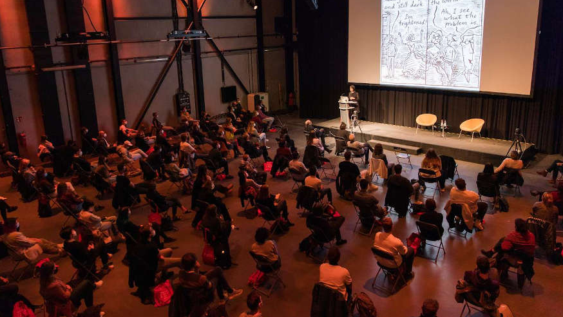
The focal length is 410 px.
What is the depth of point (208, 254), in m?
5.793
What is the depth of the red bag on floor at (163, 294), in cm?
528.5
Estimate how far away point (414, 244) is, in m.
5.922
